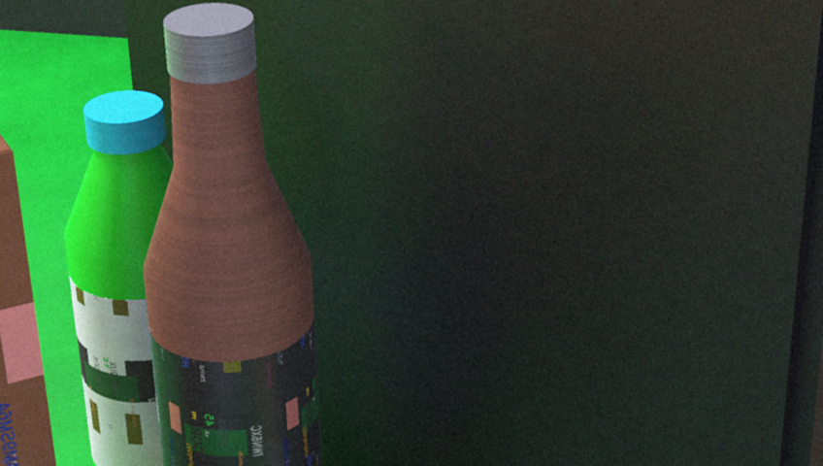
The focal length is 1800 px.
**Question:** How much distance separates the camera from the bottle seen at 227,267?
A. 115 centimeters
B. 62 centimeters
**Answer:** B

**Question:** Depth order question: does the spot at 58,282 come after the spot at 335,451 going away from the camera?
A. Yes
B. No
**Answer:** A

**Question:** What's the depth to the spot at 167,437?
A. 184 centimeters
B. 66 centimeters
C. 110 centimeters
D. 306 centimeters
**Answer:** B

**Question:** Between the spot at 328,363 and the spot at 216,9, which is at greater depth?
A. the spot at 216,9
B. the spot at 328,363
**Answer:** B

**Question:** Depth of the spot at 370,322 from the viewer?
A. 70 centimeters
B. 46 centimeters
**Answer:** A

